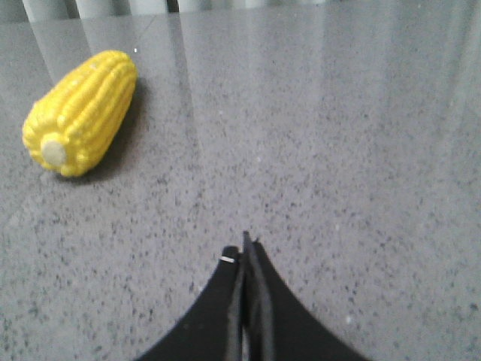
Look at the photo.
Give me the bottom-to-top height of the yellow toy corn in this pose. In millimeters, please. 51 millimetres
